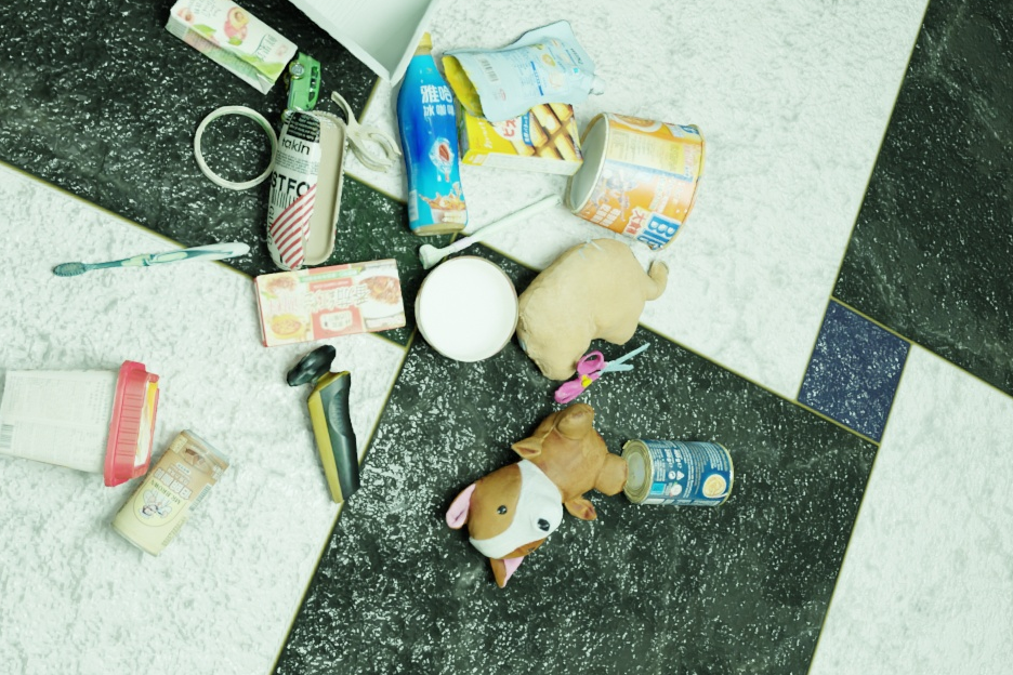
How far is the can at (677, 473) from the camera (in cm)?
115.9
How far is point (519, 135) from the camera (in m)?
1.11
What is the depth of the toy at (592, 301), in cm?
113.7
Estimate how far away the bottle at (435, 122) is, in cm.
108.4
